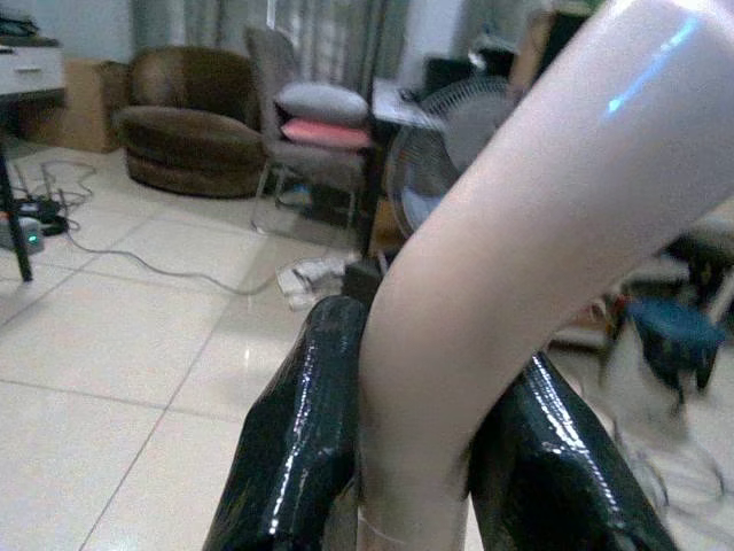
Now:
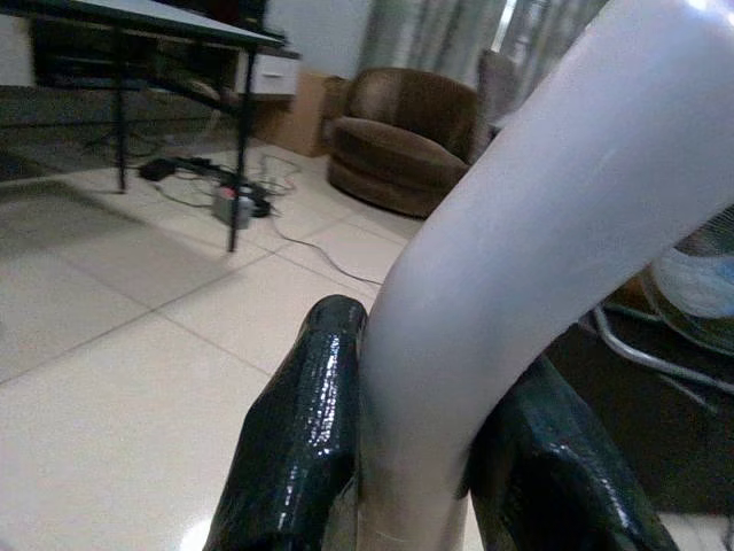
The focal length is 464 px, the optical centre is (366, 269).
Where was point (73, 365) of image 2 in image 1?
out of view
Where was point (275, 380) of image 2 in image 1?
on the gripper
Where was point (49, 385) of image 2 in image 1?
out of view
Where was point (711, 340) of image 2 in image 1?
hidden
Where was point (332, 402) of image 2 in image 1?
on the gripper
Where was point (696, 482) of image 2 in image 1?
hidden
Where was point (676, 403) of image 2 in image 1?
hidden
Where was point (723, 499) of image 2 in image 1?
hidden
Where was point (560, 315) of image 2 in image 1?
on the gripper
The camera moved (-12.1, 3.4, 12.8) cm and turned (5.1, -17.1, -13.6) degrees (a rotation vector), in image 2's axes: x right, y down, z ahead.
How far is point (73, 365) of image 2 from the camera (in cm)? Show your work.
Same point in image 1: out of view, so can't triangulate
Depth: about 89.8 cm
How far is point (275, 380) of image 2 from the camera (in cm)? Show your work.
Same point in image 1: it moves with the camera, so can't triangulate
Depth: about 6.6 cm
